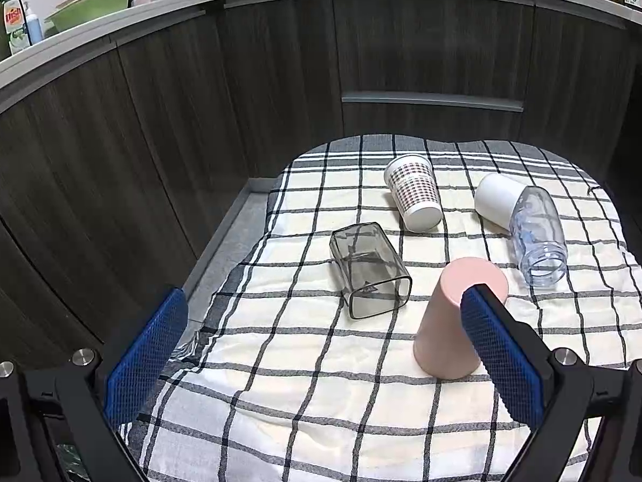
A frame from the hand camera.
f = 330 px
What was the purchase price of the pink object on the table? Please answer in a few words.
The photo cannot show its price.
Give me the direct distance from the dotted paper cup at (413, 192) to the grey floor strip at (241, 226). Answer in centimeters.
90.5 cm
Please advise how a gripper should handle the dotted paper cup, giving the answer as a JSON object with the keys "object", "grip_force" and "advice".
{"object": "dotted paper cup", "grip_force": "light", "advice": "Close the fingers gently around the sides and avoid squeezing, as the cup may crumple."}
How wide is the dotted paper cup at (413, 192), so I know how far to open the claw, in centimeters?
6.3 cm
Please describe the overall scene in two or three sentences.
A table covered with a white and dark checked cloth holds several containers, including a pink one standing upright, a transparent grey one, a patterned paper cup, a plain white cup and a clear bottle. Dark wood-grain cabinets with a pale countertop curve around the table. Two black gripper fingers with blue pads extend into the lower part of the view.
